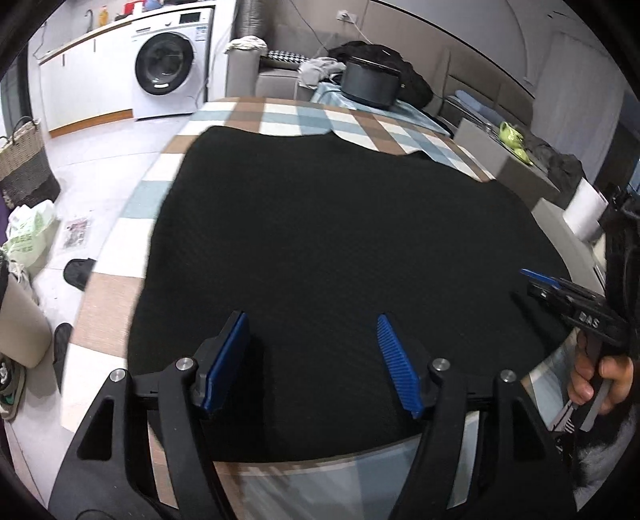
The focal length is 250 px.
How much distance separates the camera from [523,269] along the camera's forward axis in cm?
26.2

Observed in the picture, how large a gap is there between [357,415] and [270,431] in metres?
0.051

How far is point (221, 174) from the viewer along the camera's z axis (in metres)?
0.234

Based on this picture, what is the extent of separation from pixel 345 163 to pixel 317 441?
1.002 feet

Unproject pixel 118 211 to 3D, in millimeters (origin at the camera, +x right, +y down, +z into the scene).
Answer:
(-894, -200, 865)

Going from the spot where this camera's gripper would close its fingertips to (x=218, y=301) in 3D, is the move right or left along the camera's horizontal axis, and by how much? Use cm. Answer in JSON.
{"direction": "left", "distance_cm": 6.3}

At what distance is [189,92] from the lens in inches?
58.46

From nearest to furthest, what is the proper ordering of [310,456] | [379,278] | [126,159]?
[310,456]
[379,278]
[126,159]

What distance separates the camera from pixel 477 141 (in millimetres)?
745

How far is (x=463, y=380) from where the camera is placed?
64 mm

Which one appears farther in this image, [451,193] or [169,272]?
[451,193]

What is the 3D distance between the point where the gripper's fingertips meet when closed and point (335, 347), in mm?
36

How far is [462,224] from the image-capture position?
0.948ft

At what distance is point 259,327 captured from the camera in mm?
151

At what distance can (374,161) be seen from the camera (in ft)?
1.121

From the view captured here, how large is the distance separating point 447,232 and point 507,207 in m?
0.261

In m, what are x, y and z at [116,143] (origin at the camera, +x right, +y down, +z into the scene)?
(-1.468, -0.843, 1.267)

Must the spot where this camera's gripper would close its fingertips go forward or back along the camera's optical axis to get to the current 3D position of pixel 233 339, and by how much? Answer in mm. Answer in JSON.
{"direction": "back", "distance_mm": 35}

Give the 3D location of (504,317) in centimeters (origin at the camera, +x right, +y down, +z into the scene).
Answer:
(20.8, 6.7, 19.9)

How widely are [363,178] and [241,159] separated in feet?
0.502

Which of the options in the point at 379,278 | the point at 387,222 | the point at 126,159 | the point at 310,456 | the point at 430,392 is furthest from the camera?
the point at 126,159

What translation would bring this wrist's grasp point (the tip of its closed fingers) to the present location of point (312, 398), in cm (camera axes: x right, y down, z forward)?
(0.0, 4.8, -0.5)

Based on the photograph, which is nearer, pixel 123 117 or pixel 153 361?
pixel 153 361

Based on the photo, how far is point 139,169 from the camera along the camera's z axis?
3.581 feet

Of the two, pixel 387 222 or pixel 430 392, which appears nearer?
pixel 430 392

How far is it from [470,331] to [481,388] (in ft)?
0.482

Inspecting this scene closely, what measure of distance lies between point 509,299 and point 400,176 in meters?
0.227
